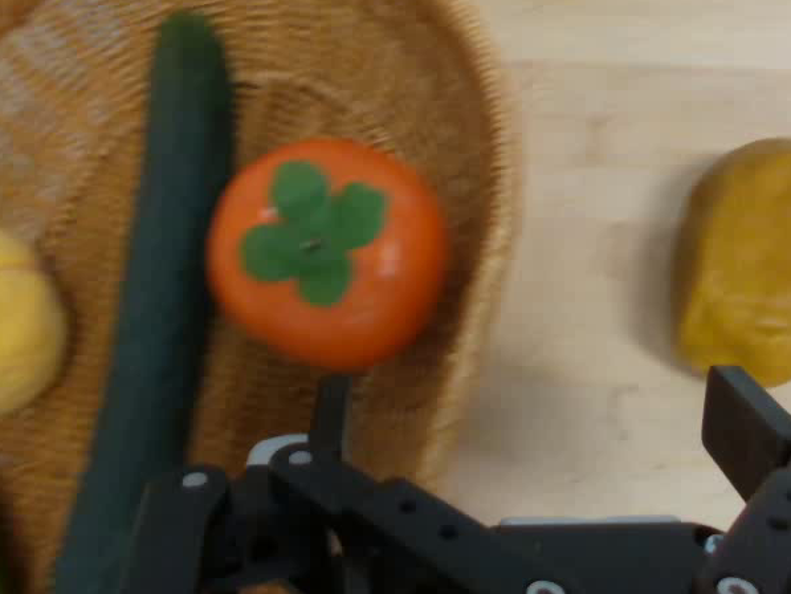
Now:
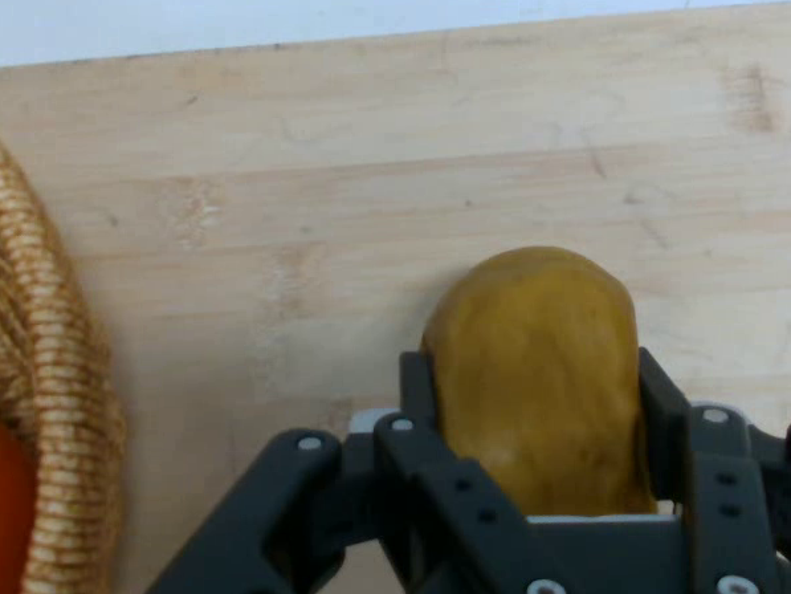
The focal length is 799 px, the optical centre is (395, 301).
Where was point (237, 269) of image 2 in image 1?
[560, 142]
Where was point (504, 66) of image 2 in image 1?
[765, 23]
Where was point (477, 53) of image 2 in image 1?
[746, 12]
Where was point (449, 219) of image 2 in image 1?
[713, 124]
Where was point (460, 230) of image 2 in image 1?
[720, 132]
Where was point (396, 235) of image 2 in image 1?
[674, 131]
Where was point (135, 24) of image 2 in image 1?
out of view
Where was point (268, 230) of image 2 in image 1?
[583, 118]
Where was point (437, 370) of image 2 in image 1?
[718, 205]
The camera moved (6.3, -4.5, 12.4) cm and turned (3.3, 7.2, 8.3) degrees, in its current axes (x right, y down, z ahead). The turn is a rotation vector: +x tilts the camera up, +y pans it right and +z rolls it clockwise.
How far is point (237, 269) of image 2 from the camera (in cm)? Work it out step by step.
Match in image 1: (560, 142)
Lens distortion: small
Without the rotation = (560, 142) rotated by (-3.3, -7.2, -8.3) degrees = (436, 177)
Disparity in x = 436 − 237 = 199 px
Pixels from centre = 436 − 395 = 41 px
Depth = (focal length × move right − pixels from centre × move ahead) ÷ disparity = (799 × 6.3 − 41 × 12.4) ÷ 199 = (5033.7 − 508.4) ÷ 199 = 4525.3 ÷ 199 = 22.7 cm
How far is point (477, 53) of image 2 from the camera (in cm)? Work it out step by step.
Match in image 1: (746, 12)
Lens distortion: small
Without the rotation = (746, 12) rotated by (-3.3, -7.2, -8.3) degrees = (588, 36)
Disparity in x = 588 − 477 = 111 px
Pixels from centre = 588 − 395 = 193 px
Depth = (focal length × move right − pixels from centre × move ahead) ÷ disparity = (799 × 6.3 − 193 × 12.4) ÷ 111 = (5033.7 − 2393.2) ÷ 111 = 2640.5 ÷ 111 = 23.8 cm
